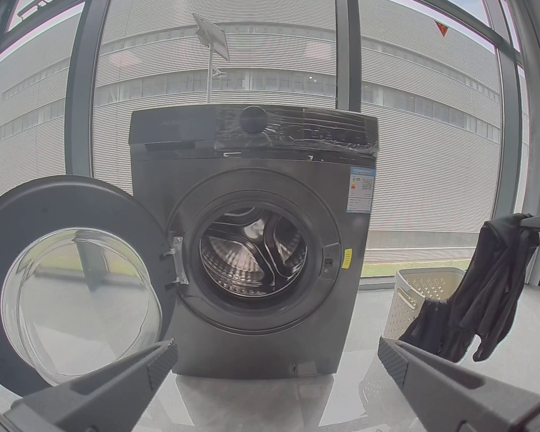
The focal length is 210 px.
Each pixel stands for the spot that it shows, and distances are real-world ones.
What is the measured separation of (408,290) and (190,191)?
0.74 meters

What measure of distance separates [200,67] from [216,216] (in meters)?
0.96

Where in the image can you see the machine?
(257,240)

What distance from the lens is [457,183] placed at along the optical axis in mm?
1175

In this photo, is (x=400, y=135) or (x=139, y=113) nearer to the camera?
(x=139, y=113)

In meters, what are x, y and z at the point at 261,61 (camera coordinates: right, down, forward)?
(-0.043, -0.798, 0.977)

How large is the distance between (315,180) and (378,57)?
3.598ft

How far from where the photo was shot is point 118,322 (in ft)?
1.12

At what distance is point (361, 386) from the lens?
0.58m

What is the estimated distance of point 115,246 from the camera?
346mm

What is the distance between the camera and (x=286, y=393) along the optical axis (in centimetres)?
56.9

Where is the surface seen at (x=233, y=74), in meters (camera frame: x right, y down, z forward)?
(-0.186, -0.728, 0.987)

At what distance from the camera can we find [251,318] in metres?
0.55

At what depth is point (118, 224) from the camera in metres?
0.35

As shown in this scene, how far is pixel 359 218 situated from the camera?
50.3cm

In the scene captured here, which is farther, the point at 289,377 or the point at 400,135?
the point at 400,135

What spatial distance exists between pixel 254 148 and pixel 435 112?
133.2cm

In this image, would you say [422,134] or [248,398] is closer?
[248,398]
